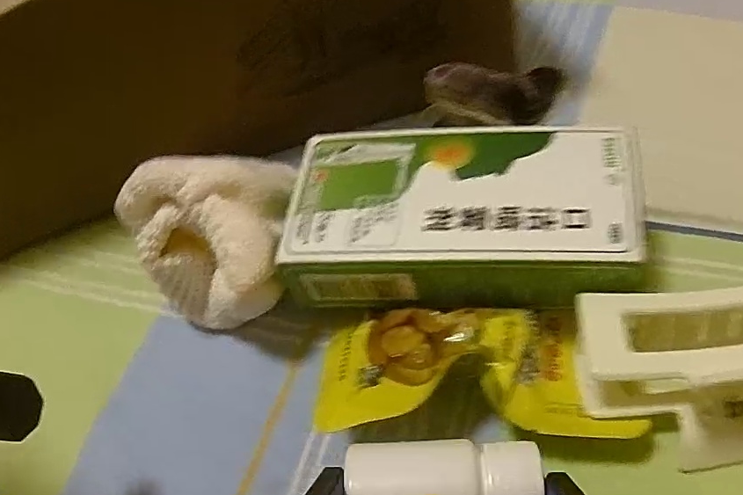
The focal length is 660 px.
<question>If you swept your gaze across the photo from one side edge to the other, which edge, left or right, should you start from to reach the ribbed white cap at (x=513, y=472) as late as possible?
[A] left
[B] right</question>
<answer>[A]</answer>
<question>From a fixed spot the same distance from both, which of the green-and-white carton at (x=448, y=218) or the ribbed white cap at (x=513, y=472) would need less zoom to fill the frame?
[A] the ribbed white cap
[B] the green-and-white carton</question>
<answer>[B]</answer>
